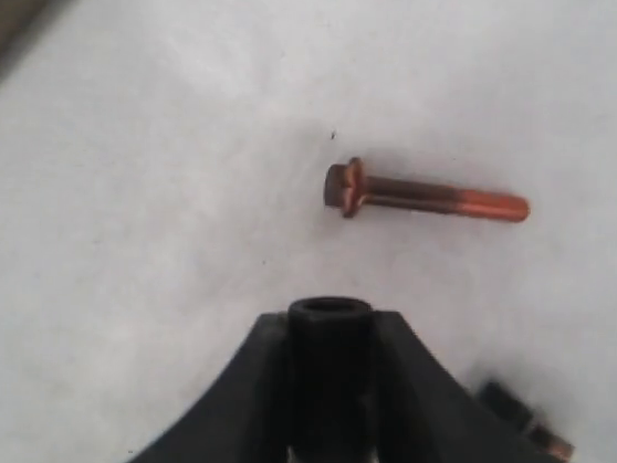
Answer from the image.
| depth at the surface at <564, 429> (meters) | 0.21 |
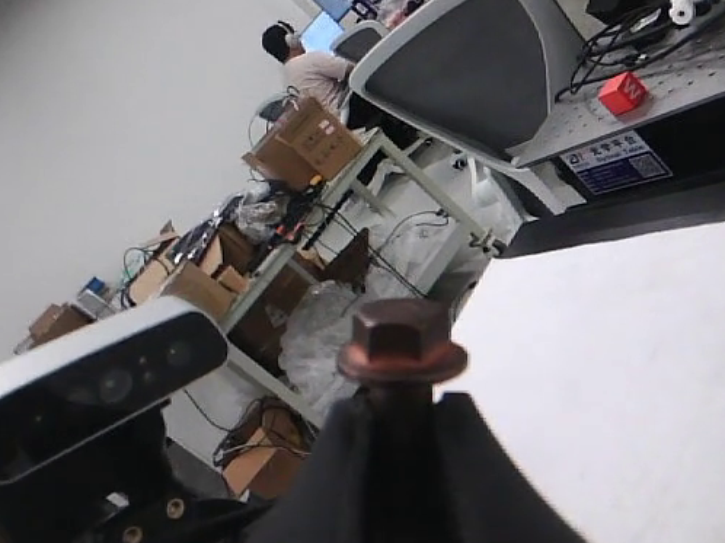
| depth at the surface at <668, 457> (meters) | 0.47 |
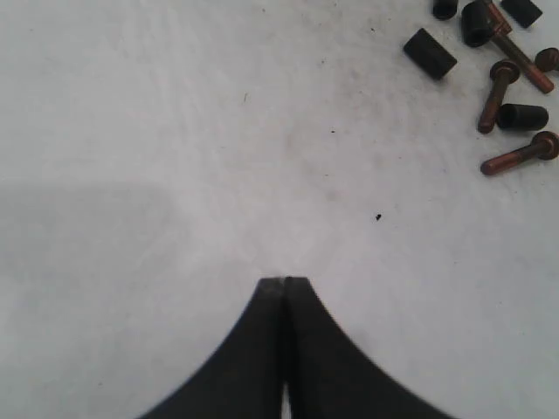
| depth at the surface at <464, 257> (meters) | 0.23 |
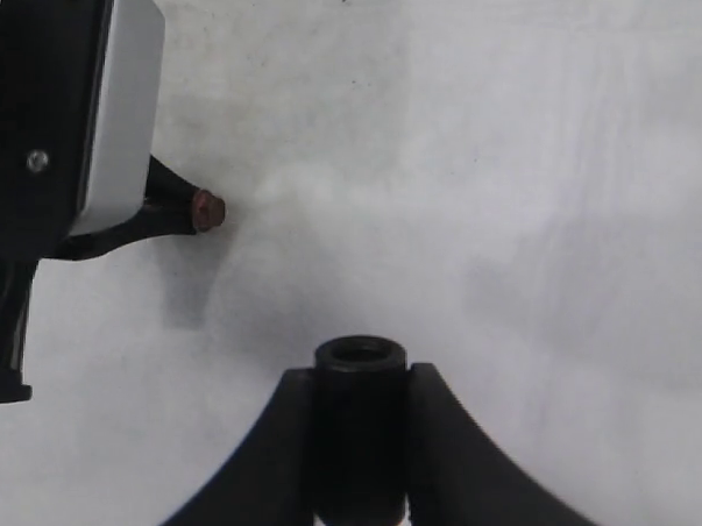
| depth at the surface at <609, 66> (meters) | 0.24 |
